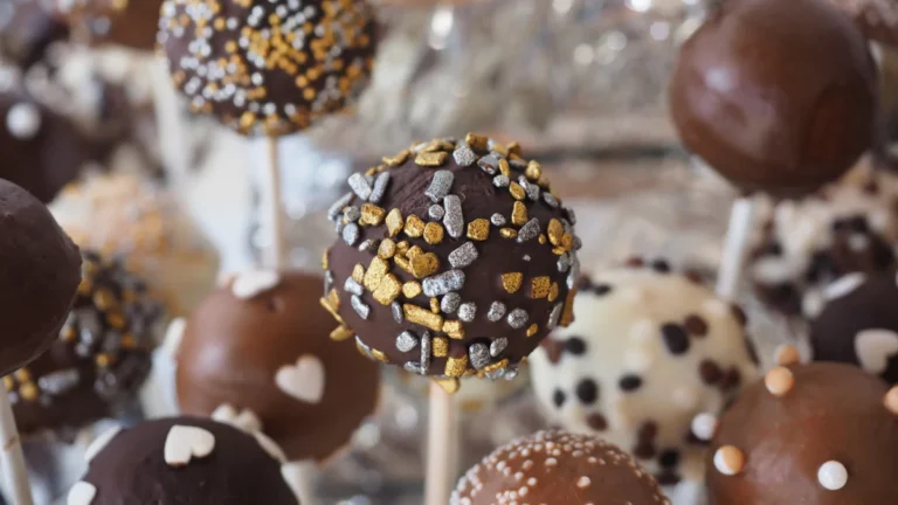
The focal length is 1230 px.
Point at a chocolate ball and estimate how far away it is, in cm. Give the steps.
Pixel: (451, 260)
Edge pixels: (325, 285), (578, 239)
Apparent size = sqrt((578 - 325)^2 + (285 - 239)^2) = 257 px
Physical size: about 4.0 cm
Depth = focal length * physical size / apparent size = 1230 * 4.0 / 257 = 19.1 cm
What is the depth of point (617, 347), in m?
0.242
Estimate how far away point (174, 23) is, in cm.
23.9
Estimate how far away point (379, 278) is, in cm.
18.9
